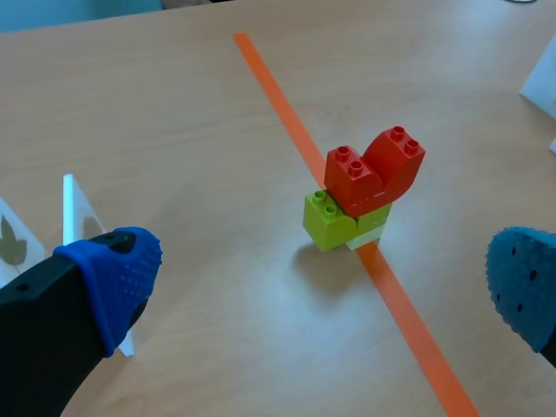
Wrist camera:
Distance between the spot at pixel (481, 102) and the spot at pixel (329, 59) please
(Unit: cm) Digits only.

19.7

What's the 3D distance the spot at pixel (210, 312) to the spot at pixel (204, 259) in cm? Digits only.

4.9

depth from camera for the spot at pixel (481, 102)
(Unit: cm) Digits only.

49.3

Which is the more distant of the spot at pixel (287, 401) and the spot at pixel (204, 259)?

spot at pixel (204, 259)

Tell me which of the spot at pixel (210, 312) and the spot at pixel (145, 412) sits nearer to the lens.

spot at pixel (145, 412)

